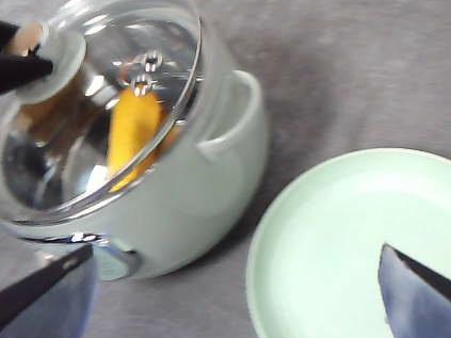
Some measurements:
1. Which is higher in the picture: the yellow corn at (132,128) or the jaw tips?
The yellow corn at (132,128) is higher in the picture.
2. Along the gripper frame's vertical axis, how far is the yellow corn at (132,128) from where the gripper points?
The up/down move of the end effector in its own frame that lines it up with the yellow corn at (132,128) is 58 mm down.
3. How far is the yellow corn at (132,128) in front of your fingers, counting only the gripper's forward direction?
Moving straight along its axis, the tool tip reaches the level of the yellow corn at (132,128) after 311 mm.
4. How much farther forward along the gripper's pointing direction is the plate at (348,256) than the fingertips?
The forward offset of the plate at (348,256) from the gripper's fingertips along the gripper's pointing direction is 215 mm.
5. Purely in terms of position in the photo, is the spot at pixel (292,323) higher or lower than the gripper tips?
The spot at pixel (292,323) is lower in the photo.
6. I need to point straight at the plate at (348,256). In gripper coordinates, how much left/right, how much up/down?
The in-plane displacement from the gripper axis to the plate at (348,256) amounts to 87 mm right and 135 mm down.
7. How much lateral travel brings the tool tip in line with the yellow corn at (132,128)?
The left/right displacement of the yellow corn at (132,128) relative to the tool tip is 97 mm left.
